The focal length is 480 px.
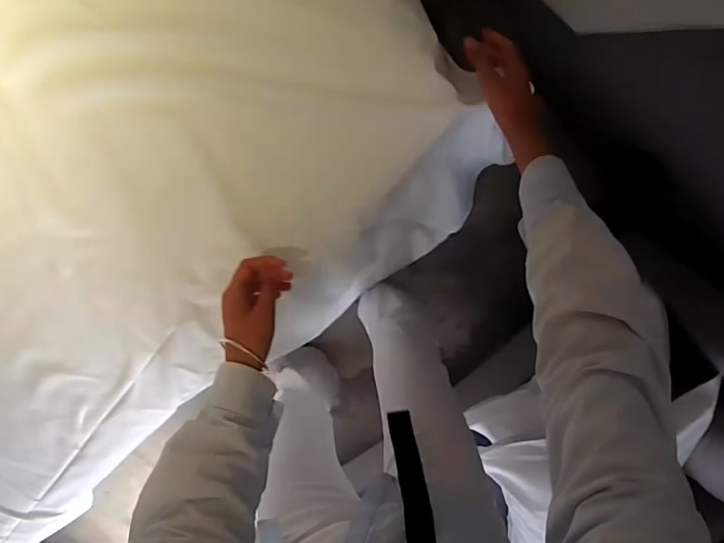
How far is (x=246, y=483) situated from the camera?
405 millimetres

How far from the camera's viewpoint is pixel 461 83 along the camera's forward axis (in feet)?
1.681

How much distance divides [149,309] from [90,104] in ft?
0.922

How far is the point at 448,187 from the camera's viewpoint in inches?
32.03

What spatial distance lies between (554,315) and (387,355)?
451 millimetres

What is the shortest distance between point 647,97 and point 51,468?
1.520 m

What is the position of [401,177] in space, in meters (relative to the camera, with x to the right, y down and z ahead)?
(0.047, -0.106, 0.538)

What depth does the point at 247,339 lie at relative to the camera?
47.4 centimetres

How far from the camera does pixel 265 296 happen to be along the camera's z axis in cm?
49.3

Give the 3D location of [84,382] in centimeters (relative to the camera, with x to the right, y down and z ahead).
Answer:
(-43.2, 18.6, 65.2)

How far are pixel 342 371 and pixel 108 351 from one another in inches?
33.13

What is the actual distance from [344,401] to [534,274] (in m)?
1.153

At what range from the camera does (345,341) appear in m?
1.303

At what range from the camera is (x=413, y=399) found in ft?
2.208

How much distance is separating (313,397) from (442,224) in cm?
41.4

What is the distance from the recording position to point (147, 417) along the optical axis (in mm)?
680

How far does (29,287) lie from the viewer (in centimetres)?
57.9

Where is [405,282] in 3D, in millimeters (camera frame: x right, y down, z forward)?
(92, 23, 1007)
